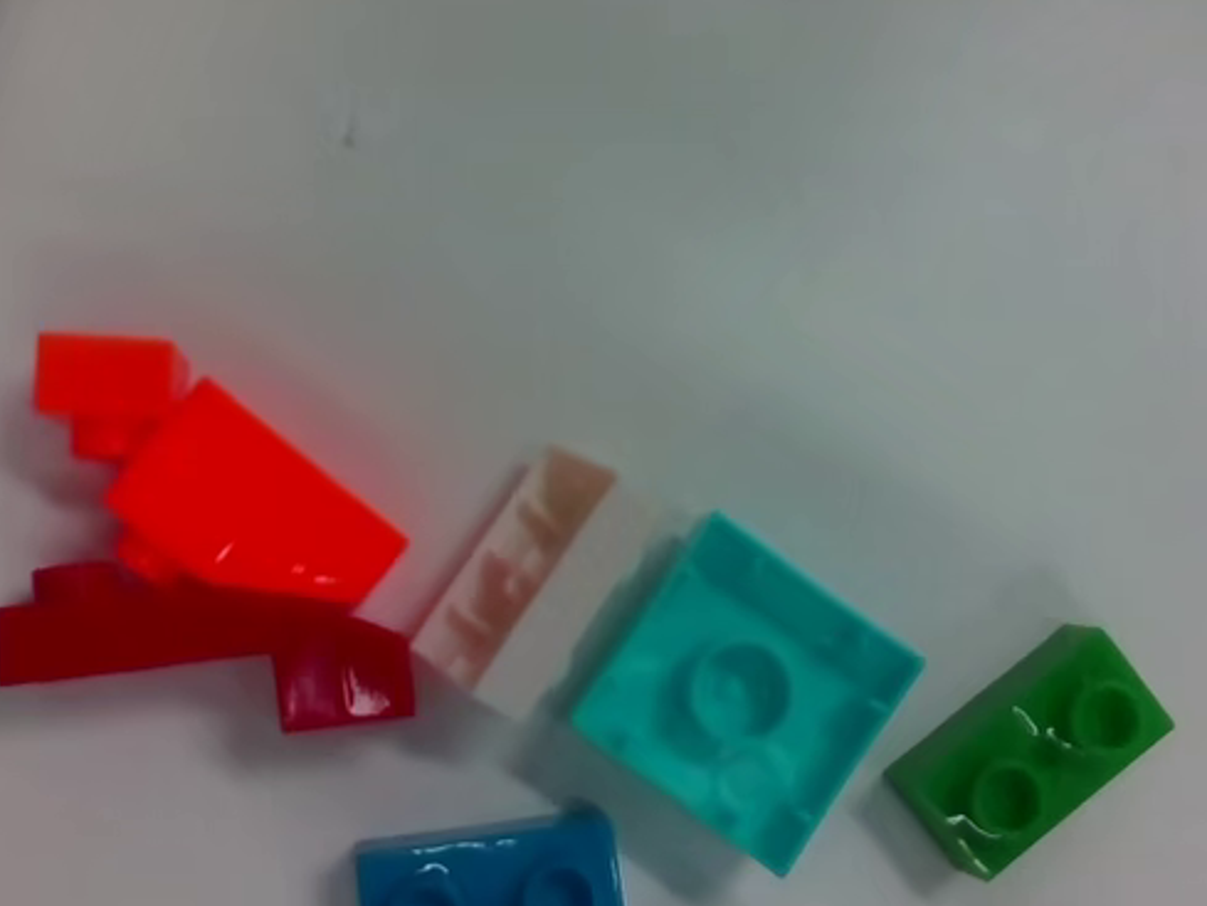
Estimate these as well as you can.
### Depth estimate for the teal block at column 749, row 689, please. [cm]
18.4 centimeters

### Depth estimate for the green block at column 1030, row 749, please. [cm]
18.6 centimeters

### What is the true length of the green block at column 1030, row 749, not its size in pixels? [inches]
1.3 inches

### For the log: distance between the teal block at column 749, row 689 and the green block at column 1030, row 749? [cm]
3.6 centimeters

